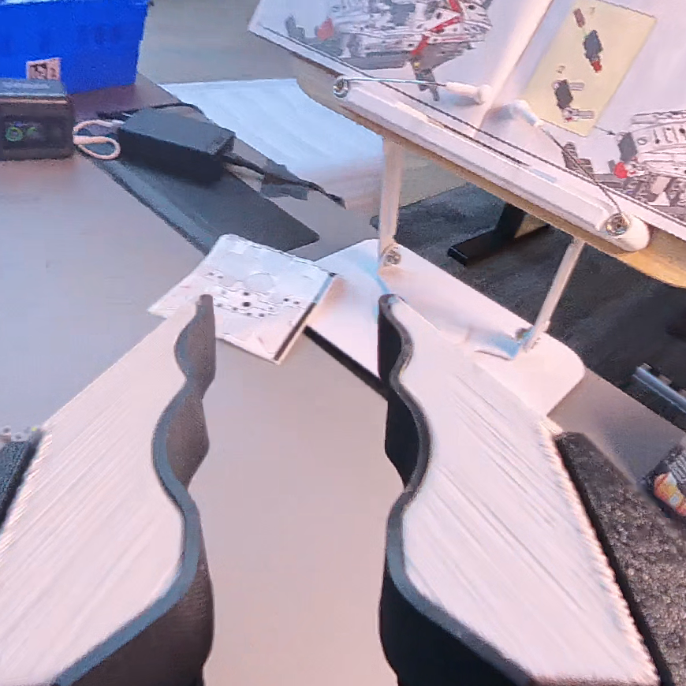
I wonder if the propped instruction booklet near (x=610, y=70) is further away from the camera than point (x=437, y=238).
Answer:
no
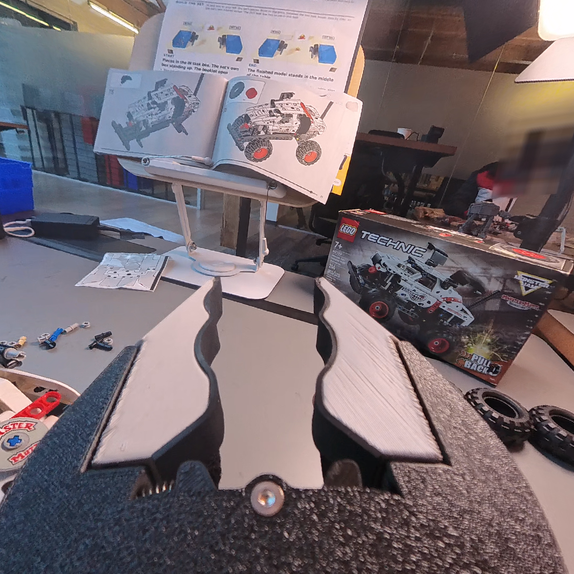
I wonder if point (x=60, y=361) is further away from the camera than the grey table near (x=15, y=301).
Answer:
no
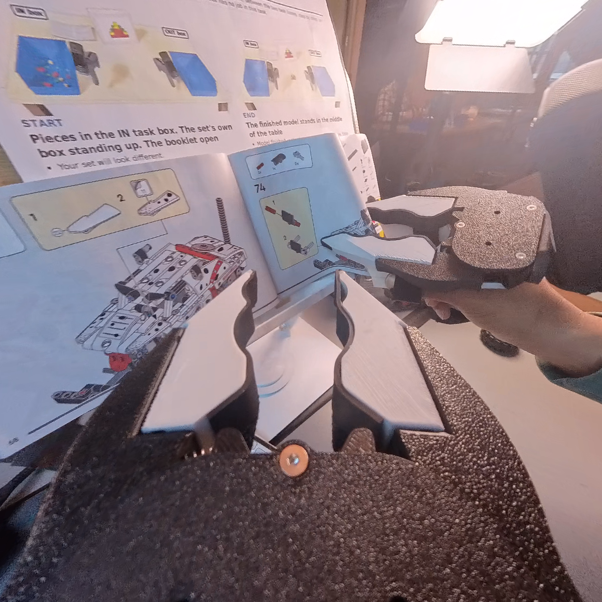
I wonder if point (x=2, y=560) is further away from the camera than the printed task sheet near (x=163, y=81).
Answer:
yes
